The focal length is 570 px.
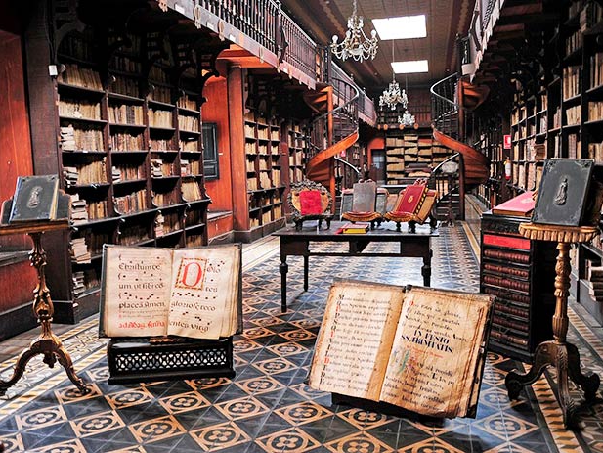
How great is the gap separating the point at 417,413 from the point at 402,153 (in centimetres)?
2079

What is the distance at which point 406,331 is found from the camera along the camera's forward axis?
124 inches

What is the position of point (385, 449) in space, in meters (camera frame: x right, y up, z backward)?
(0.41, -1.10, -2.81)

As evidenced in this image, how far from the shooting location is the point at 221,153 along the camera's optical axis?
10201 mm

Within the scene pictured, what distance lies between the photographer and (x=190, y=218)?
28.1ft

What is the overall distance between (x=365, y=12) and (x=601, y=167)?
8723 millimetres

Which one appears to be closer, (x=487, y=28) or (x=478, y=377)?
(x=478, y=377)

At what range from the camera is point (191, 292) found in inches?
150

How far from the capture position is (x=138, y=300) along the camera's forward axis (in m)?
3.80

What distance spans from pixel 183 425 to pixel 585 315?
3799 mm

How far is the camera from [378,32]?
47.2 feet

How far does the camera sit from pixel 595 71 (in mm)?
5182

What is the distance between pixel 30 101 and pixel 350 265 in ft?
14.7

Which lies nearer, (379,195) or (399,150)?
(379,195)

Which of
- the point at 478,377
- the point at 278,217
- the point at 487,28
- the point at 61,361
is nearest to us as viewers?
the point at 478,377

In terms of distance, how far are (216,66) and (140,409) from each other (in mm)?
7452

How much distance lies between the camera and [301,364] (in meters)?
4.04

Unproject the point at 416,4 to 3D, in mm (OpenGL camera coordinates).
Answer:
(2428, 4669, -11993)

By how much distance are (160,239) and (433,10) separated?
8.49 metres

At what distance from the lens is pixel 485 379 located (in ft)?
12.2

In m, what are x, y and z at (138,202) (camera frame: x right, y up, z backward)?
(-1.98, 0.30, -6.96)

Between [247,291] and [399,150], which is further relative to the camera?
[399,150]

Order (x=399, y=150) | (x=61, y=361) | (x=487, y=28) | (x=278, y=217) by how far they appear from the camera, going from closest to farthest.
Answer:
(x=61, y=361), (x=487, y=28), (x=278, y=217), (x=399, y=150)
